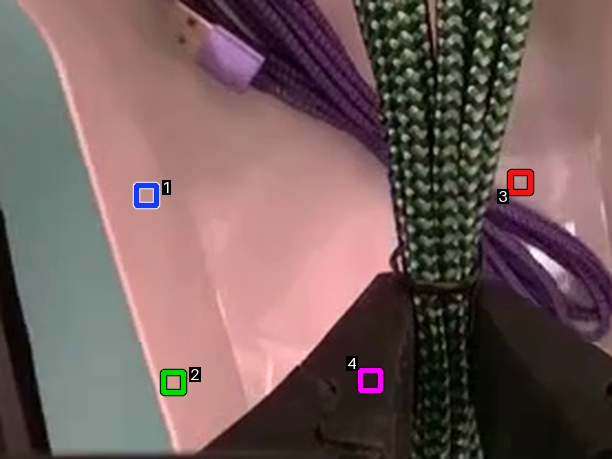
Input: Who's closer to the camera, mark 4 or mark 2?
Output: mark 4
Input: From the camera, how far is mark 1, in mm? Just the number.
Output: 201
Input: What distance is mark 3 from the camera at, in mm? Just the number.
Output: 215
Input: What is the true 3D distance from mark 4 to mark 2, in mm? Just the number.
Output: 134
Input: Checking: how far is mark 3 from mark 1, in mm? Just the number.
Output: 110
